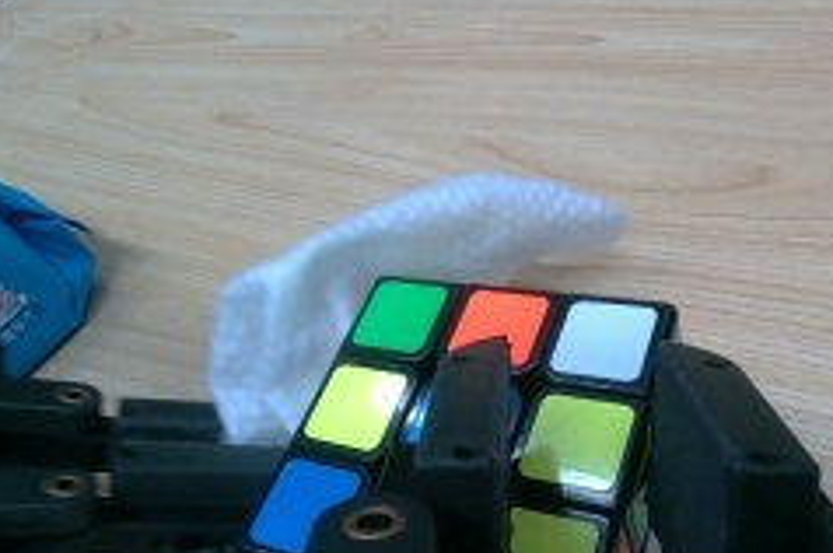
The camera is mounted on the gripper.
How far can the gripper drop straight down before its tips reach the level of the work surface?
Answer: I'd estimate 5.7 cm.
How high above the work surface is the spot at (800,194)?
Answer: Its height is 0.0 cm.
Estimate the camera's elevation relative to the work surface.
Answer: It's 15.1 cm up.
